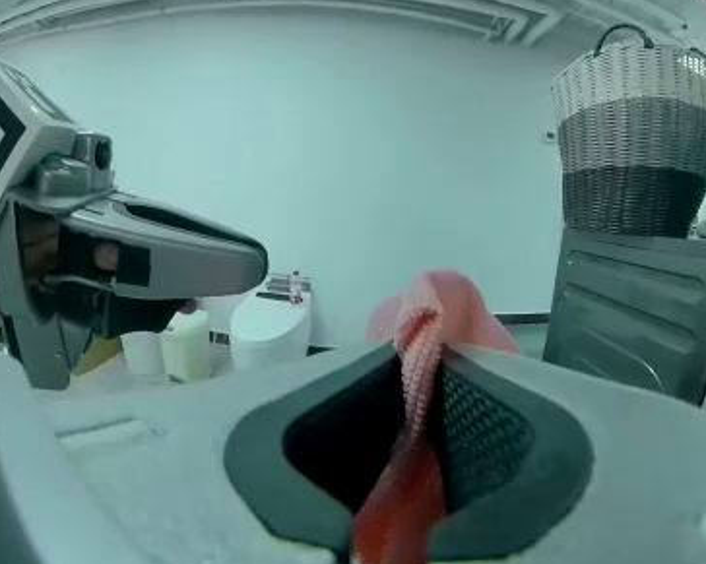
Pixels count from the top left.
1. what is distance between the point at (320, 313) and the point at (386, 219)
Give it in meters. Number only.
0.80
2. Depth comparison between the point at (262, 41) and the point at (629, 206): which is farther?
point at (262, 41)
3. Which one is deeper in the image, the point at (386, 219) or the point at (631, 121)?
point at (386, 219)
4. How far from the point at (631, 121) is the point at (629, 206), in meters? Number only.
0.18
